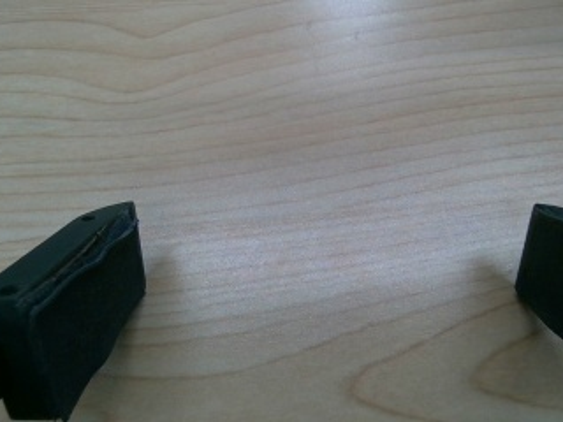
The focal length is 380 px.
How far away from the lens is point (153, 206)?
0.360ft

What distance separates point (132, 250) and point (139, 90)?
69mm

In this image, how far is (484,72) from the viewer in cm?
12.5

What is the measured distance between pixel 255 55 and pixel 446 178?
0.07 m

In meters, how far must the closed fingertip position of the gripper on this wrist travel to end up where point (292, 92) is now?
0.04

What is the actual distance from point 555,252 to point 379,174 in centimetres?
4.9

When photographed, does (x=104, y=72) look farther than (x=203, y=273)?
Yes

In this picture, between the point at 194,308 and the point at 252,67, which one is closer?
the point at 194,308

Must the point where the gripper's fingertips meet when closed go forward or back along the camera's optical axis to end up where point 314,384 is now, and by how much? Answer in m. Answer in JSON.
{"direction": "back", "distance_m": 0.022}

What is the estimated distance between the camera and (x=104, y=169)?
0.12 m

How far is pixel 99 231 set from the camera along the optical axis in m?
0.07

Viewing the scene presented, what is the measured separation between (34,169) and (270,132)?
72 mm

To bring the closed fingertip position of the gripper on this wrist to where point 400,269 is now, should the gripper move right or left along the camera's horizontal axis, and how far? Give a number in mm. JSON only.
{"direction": "right", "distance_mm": 19}

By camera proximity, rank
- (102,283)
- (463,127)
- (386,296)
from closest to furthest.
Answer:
(102,283), (386,296), (463,127)

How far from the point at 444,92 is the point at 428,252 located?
2.20 inches

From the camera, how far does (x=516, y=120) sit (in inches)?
4.62

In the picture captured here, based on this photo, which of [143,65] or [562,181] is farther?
[143,65]

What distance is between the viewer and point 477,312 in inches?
3.72

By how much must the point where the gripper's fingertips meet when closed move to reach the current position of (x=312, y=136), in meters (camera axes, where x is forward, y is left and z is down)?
(0.006, 0.003, -0.025)

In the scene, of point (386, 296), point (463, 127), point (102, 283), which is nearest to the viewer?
point (102, 283)

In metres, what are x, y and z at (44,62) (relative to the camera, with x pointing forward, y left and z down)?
(0.133, 0.082, -0.051)

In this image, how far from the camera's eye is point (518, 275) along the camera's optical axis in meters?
0.09

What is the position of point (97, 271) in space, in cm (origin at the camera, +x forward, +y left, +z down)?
(6.9, 3.3, 1.1)

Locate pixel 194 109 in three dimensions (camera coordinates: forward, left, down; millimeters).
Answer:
(123, 28, -32)

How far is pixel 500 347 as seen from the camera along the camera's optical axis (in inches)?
3.57

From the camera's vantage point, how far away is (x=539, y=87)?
0.12 m

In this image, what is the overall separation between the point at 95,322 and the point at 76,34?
0.378 ft
